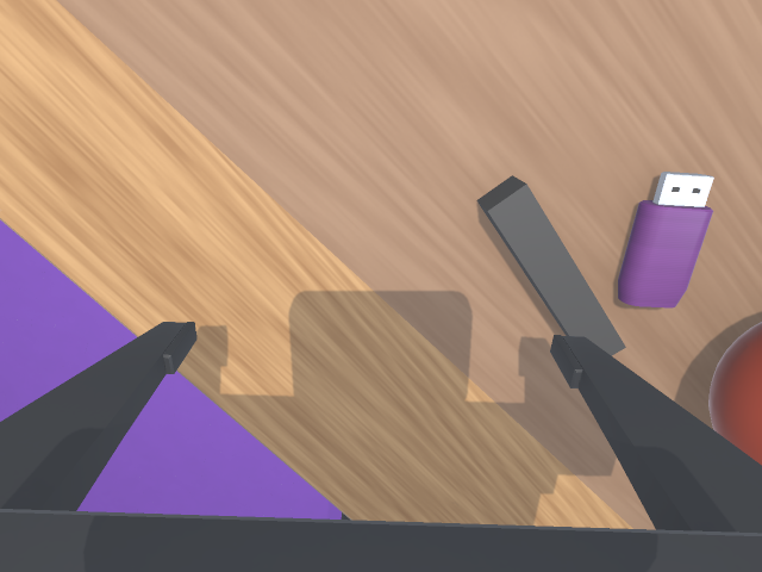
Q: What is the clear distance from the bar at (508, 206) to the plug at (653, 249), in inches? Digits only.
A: 0.3
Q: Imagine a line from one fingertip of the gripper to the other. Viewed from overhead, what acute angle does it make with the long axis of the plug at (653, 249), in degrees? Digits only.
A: 88
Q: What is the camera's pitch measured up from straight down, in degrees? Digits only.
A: 23
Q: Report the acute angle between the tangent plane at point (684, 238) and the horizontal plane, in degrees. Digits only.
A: 0
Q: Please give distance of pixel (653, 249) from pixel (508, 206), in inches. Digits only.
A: 1.9
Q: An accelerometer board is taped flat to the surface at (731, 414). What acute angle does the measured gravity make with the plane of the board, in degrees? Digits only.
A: 3
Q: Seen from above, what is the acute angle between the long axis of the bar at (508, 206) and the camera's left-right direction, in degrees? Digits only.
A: 54
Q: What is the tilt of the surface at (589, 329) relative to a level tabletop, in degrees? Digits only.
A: 0
